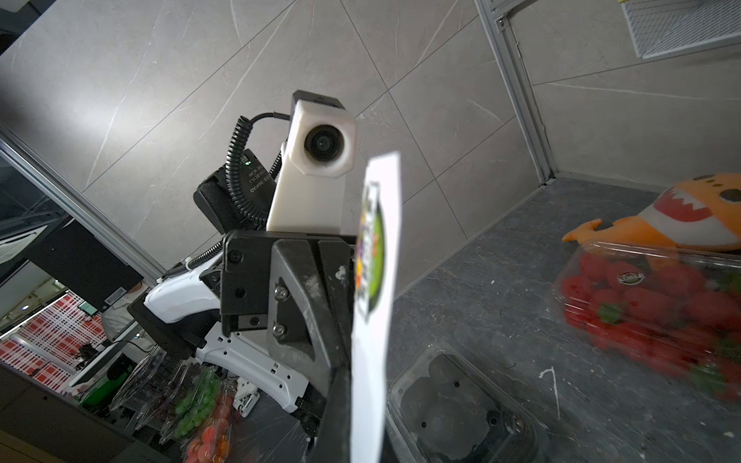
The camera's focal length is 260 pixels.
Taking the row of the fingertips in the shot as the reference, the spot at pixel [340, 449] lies below it.
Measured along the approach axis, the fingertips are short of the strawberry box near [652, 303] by 19.5 cm.
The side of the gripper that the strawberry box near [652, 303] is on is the right.
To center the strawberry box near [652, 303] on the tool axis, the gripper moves 37.0 cm to the right and 13.2 cm down.
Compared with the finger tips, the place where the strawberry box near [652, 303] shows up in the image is higher.
